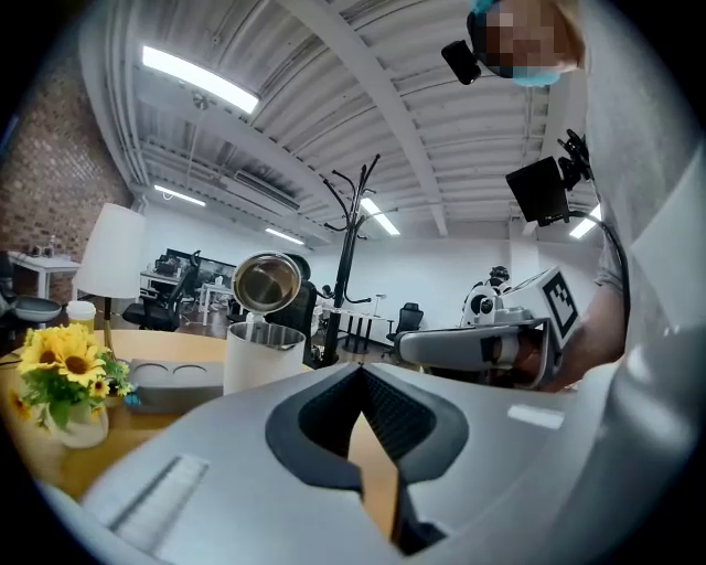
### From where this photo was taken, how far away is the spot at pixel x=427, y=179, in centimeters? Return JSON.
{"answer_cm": 200.4}

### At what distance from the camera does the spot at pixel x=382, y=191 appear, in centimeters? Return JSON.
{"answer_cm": 280.3}

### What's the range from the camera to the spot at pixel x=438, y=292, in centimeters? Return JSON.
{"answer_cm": 324.2}

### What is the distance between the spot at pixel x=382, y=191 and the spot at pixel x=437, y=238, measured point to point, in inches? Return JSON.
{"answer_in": 63.2}

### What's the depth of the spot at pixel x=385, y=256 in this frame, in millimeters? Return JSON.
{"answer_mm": 3973}

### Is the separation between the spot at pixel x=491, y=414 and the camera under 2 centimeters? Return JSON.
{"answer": false}

